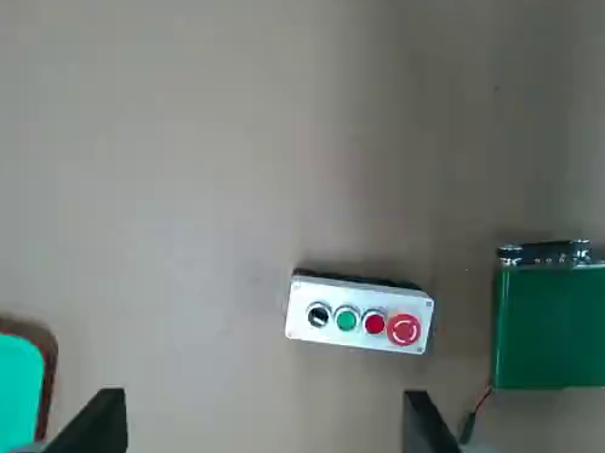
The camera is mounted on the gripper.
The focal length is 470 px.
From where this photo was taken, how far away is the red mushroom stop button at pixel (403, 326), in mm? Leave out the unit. 541
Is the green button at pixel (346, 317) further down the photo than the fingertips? no
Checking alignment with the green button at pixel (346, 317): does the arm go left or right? right
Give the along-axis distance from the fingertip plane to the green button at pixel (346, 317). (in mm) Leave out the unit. 387
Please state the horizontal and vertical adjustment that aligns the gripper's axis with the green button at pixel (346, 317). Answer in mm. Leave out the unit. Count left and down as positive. -64, 83
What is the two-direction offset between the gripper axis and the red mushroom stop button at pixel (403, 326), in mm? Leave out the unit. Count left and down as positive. -128, 91
